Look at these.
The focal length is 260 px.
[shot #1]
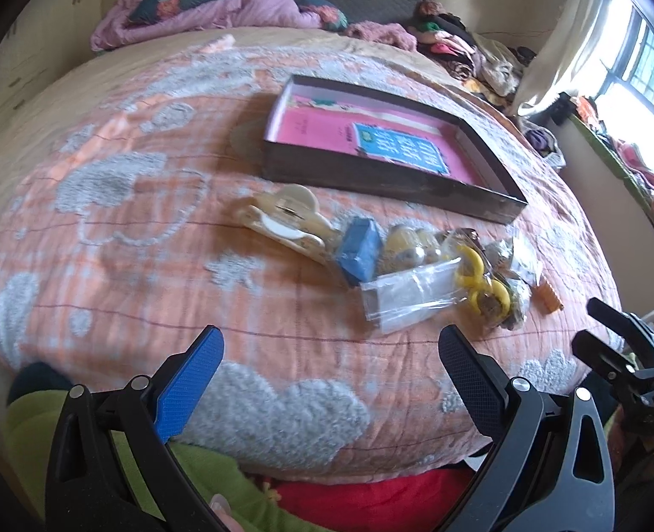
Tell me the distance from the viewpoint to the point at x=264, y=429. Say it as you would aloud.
Six inches

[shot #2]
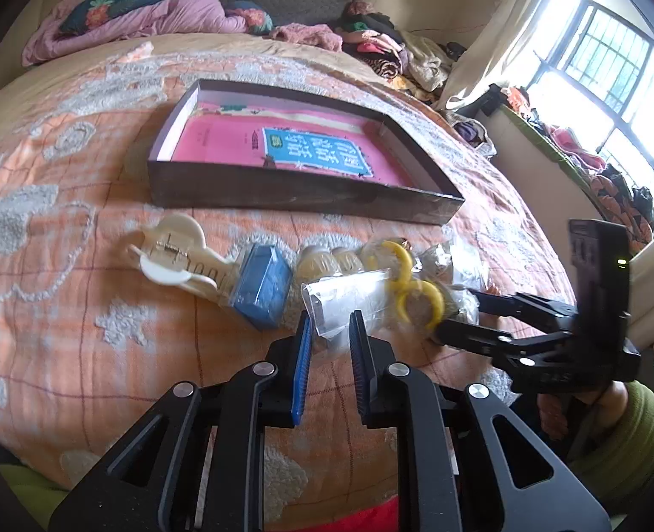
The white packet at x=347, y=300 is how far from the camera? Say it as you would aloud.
Six inches

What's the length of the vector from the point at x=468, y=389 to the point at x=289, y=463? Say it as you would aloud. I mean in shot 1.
Six inches

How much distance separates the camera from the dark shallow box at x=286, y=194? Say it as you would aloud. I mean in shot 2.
Eight inches

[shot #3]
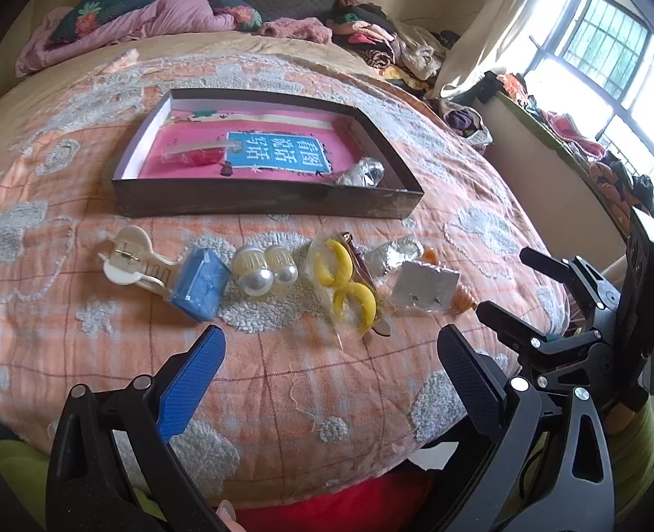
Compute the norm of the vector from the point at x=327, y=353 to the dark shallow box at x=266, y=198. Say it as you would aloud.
Five inches

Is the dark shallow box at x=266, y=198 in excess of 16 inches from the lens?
Nope

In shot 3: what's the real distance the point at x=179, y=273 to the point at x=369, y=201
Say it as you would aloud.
Seven inches

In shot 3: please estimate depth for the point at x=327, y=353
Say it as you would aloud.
Seven inches

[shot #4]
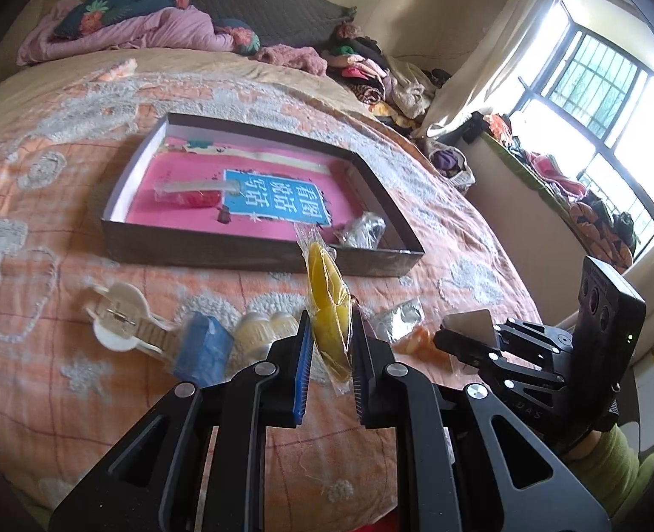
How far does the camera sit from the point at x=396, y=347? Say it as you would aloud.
Nine inches

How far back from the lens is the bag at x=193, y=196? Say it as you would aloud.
Eight inches

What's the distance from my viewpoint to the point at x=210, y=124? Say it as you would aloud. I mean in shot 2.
Ten inches

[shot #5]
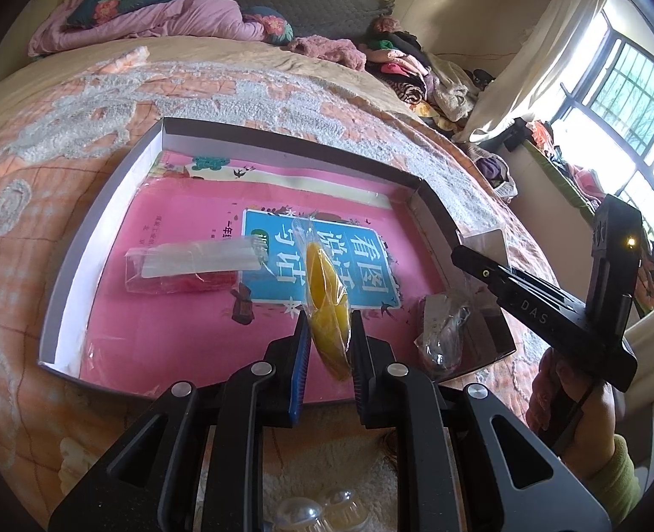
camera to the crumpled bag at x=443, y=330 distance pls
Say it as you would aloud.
Six inches

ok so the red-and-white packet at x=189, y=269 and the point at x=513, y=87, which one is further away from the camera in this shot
The point at x=513, y=87

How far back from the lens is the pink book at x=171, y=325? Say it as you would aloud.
Five inches

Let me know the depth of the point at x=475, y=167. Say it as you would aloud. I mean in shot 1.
Thirteen inches

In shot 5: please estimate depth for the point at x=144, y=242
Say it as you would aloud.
Six inches

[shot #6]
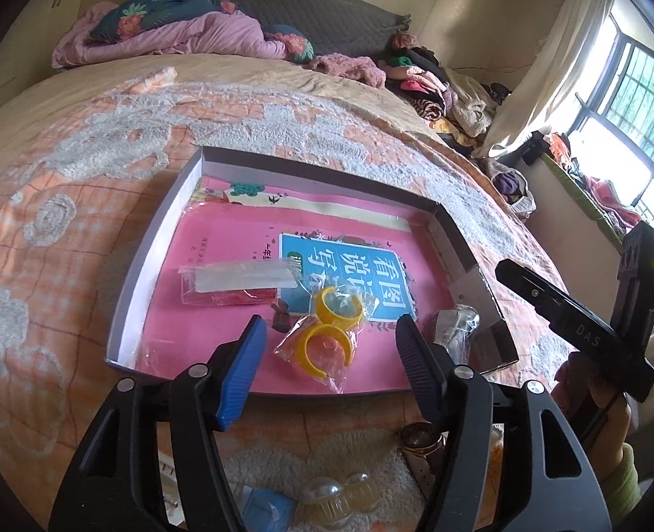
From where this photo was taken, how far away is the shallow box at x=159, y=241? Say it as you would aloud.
Seven inches

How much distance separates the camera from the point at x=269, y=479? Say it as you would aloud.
Four inches

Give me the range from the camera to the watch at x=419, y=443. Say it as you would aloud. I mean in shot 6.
Six inches

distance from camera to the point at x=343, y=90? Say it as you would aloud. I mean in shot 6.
Thirty-three inches

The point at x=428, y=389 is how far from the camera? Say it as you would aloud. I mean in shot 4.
Three inches

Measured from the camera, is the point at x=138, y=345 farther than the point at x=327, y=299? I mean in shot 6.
Nope

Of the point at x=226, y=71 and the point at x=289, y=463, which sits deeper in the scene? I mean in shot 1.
The point at x=226, y=71

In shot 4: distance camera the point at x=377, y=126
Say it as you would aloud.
Twenty-nine inches

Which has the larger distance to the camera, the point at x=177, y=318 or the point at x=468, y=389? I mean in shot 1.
The point at x=177, y=318

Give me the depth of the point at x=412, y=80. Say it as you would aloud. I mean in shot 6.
Forty-eight inches

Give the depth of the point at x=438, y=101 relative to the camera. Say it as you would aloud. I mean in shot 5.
Fifty-two inches

